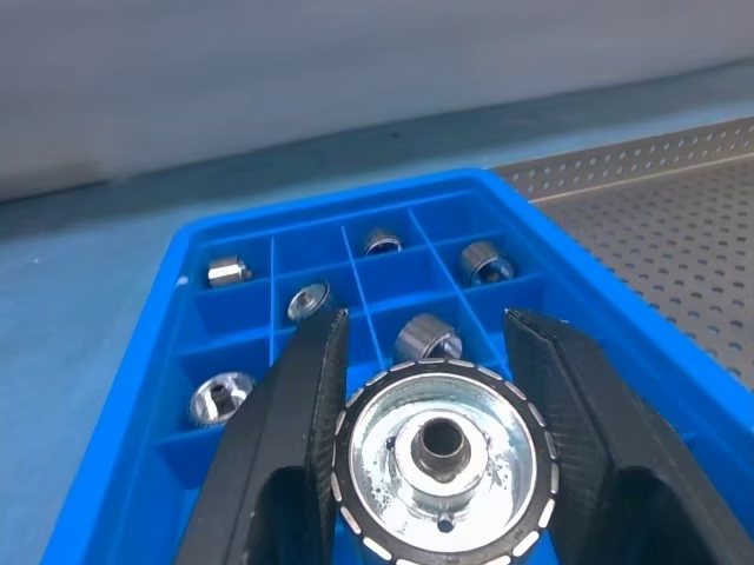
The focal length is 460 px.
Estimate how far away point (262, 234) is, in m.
0.34
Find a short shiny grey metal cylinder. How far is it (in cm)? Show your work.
Pixel: (425, 338)
Opposite edges: (395, 339), (458, 334)
Span in the image = √((458 − 395)² + (339 − 334)²) = 63 px
Physical span ≈ 3.2 cm
Distance = focal length × physical span ÷ span in the image = 460 × 3.2 ÷ 63 = 23.4 cm
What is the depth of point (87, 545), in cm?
13.7
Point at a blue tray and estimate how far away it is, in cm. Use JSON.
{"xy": [132, 497], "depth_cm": 16.4}
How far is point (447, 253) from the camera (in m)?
0.31
